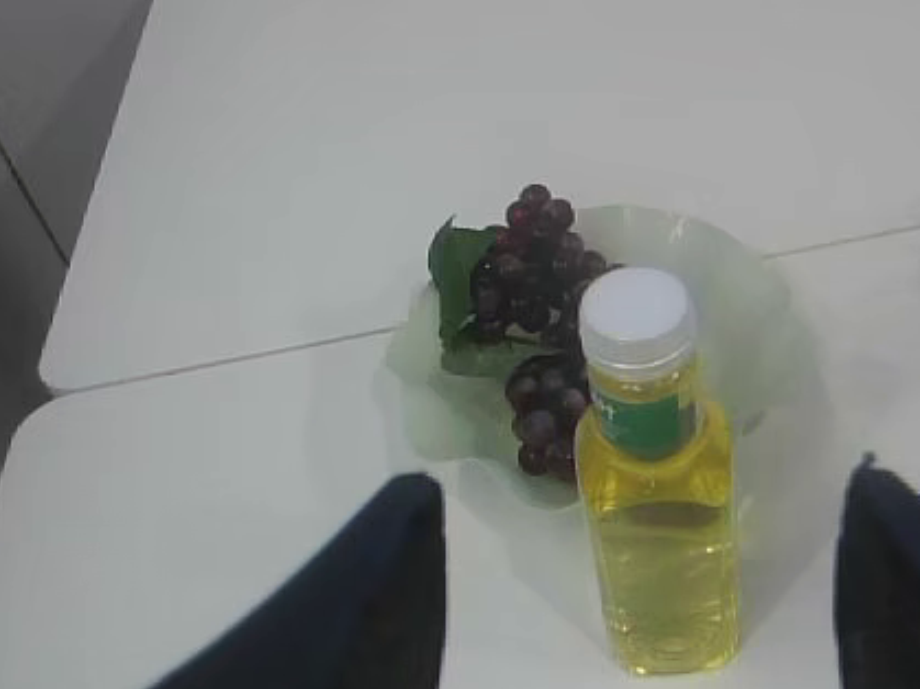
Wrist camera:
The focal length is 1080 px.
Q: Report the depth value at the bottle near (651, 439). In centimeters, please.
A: 38.8
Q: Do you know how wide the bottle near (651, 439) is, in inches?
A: 2.3
